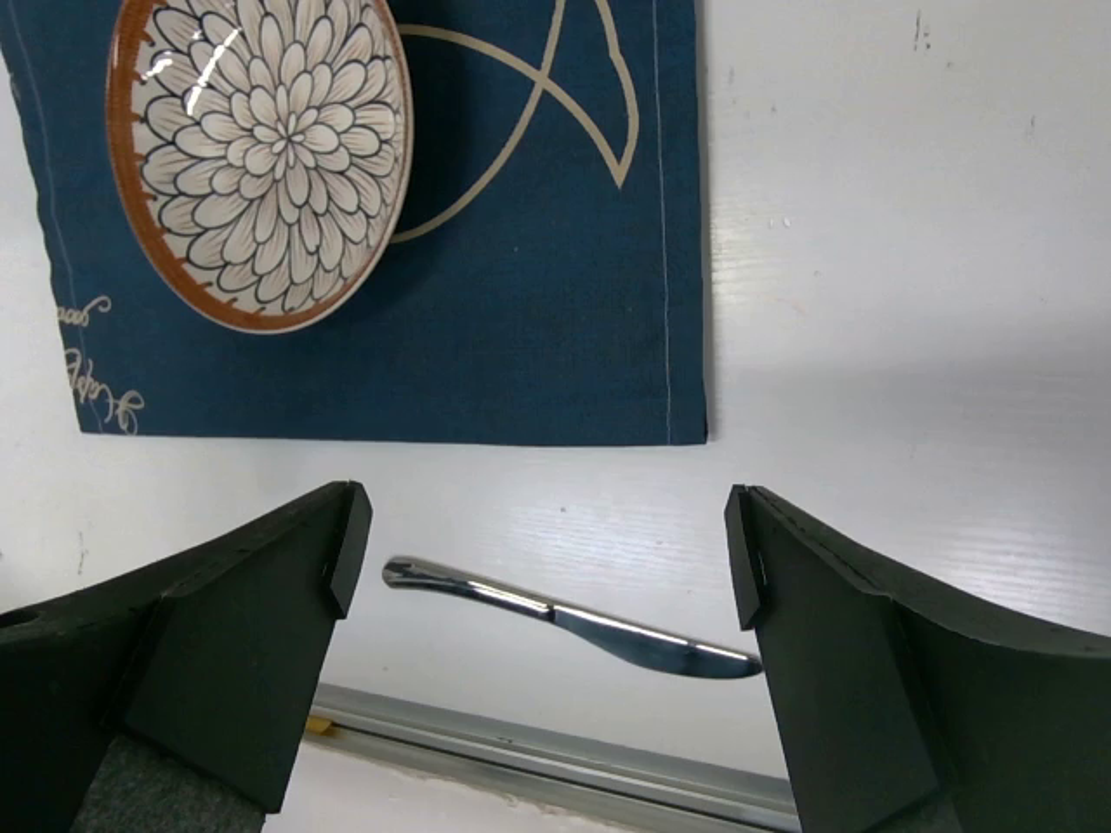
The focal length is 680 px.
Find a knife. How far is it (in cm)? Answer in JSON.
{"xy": [653, 649], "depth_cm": 35.2}
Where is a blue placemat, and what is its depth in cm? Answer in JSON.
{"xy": [526, 313], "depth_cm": 33.8}
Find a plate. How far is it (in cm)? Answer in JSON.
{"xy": [261, 113], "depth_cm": 37.1}
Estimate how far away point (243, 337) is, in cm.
41.7
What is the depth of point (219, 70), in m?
0.37
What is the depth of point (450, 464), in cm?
37.9
